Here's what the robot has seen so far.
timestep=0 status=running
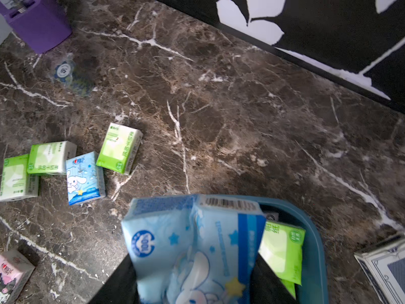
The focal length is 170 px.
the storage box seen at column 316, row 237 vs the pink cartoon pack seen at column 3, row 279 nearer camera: storage box
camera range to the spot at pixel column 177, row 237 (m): 0.07
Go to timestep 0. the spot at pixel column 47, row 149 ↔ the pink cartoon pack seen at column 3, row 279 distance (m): 0.20
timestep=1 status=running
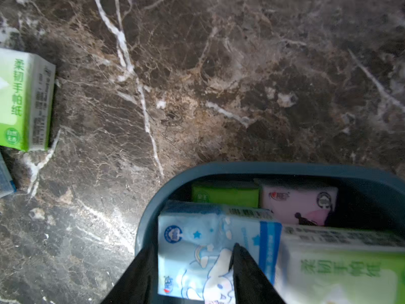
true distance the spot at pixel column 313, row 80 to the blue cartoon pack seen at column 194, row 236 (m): 0.15
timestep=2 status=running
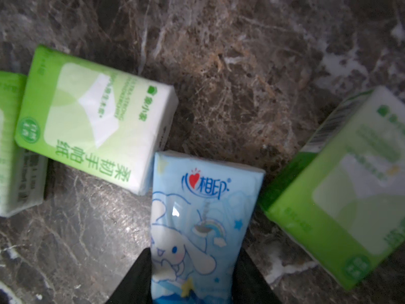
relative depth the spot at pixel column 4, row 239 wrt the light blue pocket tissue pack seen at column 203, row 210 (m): 0.04
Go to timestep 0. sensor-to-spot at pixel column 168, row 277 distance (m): 0.07
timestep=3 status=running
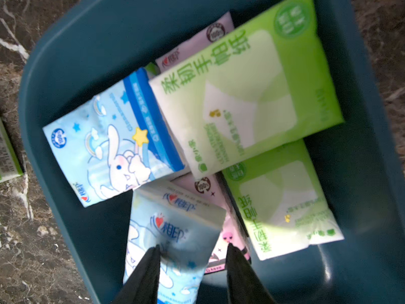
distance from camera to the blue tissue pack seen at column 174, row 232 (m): 0.09
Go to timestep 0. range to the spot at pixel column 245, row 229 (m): 0.07
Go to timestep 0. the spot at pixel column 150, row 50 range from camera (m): 0.34
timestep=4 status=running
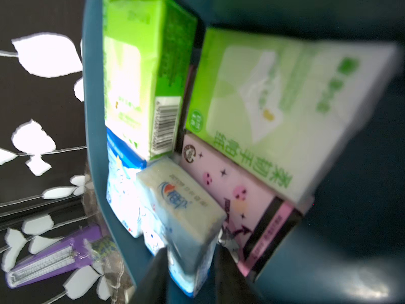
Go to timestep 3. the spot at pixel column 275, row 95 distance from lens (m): 0.07
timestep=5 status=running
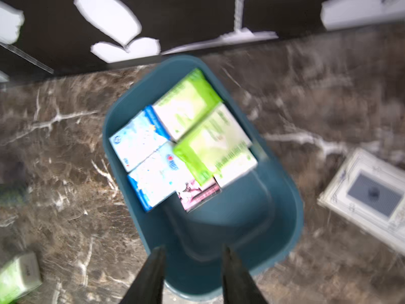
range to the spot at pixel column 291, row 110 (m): 0.24
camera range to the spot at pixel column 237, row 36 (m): 0.29
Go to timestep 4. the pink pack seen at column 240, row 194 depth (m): 0.08
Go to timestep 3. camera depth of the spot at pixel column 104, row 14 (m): 0.08
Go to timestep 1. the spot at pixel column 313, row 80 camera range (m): 0.15
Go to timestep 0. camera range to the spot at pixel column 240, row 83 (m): 0.31
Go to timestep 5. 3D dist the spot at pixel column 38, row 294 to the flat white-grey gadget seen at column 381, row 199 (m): 0.51
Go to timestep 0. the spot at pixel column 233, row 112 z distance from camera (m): 0.30
